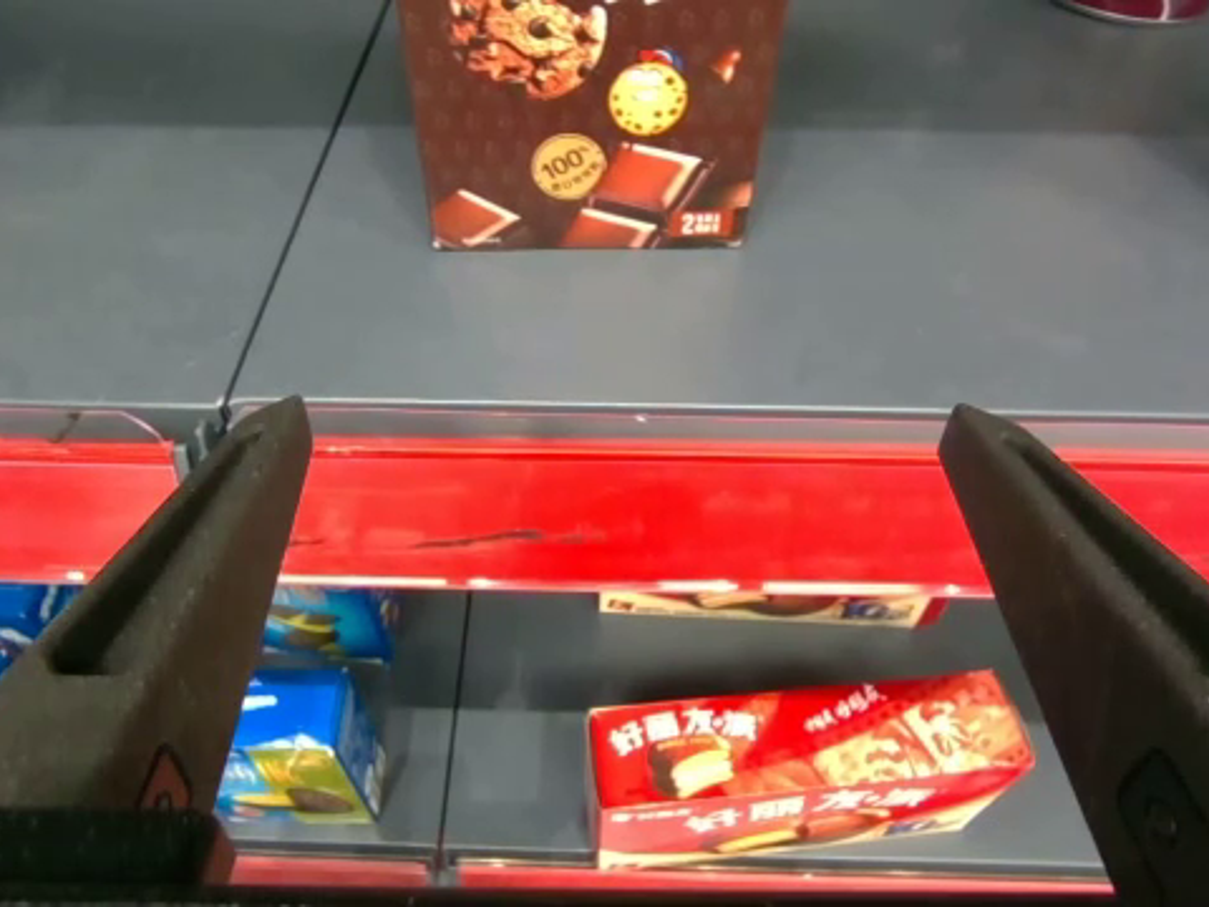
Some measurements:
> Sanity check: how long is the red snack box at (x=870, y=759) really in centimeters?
25.0 centimetres.
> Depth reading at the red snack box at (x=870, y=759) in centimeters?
46.4 centimetres.
